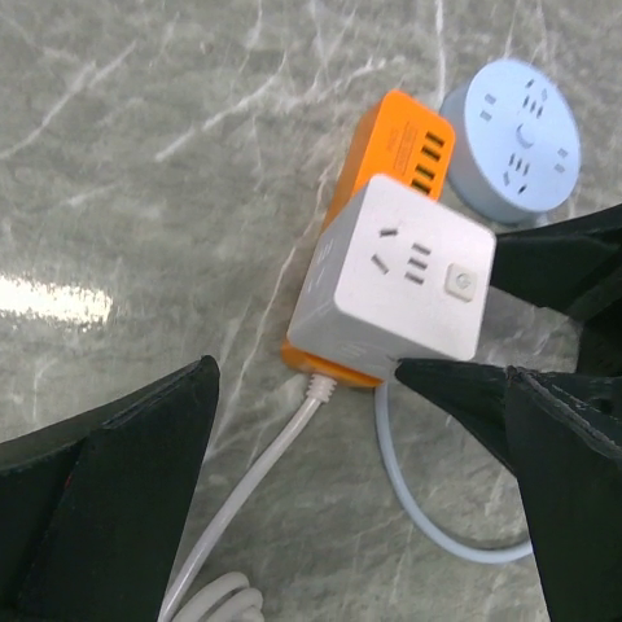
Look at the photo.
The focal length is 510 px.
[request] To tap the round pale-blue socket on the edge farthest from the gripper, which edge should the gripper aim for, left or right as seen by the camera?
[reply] right
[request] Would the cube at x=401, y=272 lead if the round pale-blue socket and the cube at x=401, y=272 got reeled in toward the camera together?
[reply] yes
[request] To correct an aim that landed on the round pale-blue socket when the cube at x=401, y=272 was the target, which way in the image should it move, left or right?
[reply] left
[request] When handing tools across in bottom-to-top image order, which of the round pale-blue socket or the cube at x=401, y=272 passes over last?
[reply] the round pale-blue socket
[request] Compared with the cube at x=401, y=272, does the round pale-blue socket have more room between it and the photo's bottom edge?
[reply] yes
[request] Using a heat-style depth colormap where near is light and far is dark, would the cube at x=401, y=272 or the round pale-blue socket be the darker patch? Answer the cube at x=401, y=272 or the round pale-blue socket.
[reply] the round pale-blue socket
